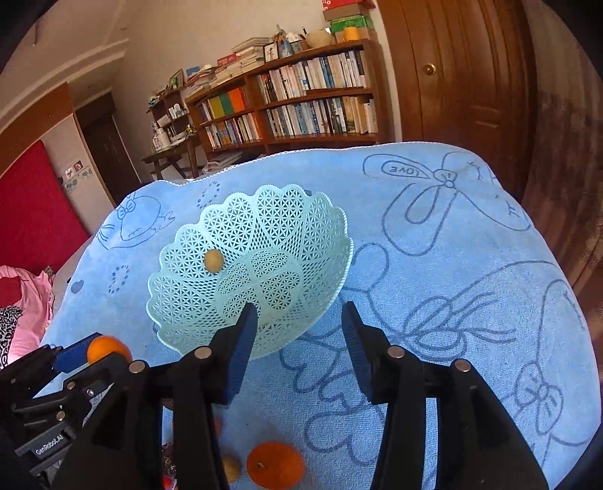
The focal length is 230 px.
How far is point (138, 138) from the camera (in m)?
3.05
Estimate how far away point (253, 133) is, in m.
1.56
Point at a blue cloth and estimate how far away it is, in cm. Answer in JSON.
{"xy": [455, 273], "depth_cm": 19.8}
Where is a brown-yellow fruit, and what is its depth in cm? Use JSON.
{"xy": [214, 259], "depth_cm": 27.4}
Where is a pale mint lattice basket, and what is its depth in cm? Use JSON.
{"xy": [285, 245], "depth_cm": 27.9}
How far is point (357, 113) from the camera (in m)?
1.05
